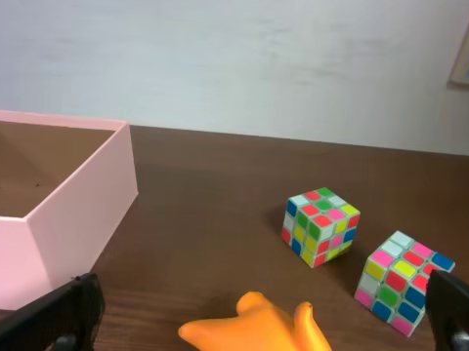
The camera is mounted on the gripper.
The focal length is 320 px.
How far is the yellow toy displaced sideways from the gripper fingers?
Right: 2 mm.
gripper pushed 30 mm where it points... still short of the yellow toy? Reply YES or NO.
YES.
